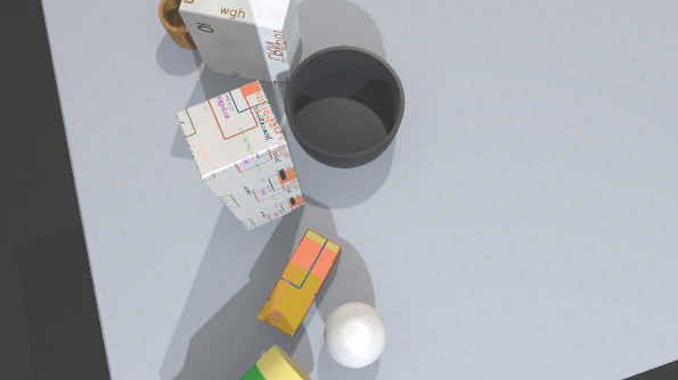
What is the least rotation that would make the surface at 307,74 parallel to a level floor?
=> approximately 87 degrees
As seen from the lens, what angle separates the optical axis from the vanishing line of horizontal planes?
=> approximately 76 degrees
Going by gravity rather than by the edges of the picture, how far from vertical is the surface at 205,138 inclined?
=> approximately 90 degrees
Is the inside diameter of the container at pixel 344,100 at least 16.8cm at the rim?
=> no
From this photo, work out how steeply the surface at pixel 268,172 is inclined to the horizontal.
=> approximately 90 degrees
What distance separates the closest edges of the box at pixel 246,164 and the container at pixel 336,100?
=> approximately 1.3cm
